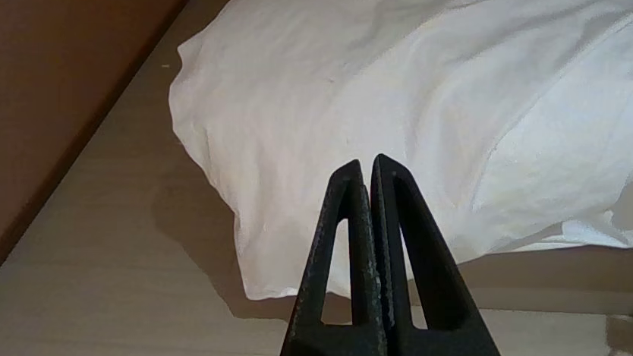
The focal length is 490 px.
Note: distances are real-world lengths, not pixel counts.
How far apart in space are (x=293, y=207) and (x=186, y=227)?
0.619m

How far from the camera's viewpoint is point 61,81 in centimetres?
140.2

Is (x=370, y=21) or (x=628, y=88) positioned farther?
(x=370, y=21)

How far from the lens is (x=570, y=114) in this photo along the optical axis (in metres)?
0.569

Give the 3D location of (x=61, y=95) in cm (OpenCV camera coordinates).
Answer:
(-71.3, -23.1, 140.2)

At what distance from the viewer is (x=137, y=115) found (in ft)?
5.181

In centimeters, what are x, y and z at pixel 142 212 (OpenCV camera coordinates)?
(-44.5, 8.8, 126.9)

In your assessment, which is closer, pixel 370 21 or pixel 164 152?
pixel 370 21

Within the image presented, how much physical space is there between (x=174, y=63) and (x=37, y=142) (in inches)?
24.72

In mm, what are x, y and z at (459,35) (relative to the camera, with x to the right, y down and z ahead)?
(178, -177, 619)

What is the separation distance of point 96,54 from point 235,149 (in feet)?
3.607

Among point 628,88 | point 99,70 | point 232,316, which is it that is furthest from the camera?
point 99,70

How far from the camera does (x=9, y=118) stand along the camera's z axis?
1206 millimetres

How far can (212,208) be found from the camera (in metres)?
1.264

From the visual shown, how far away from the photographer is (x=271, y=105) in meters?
0.664

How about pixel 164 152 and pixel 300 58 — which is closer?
pixel 300 58

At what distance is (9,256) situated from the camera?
3.884ft

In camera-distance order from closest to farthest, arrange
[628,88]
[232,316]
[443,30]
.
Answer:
[628,88]
[443,30]
[232,316]

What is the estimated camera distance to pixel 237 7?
0.746 meters

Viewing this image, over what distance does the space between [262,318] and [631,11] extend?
81.8 cm

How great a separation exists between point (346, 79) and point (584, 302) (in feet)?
2.325

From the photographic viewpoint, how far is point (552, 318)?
0.988m

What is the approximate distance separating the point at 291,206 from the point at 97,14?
1224mm
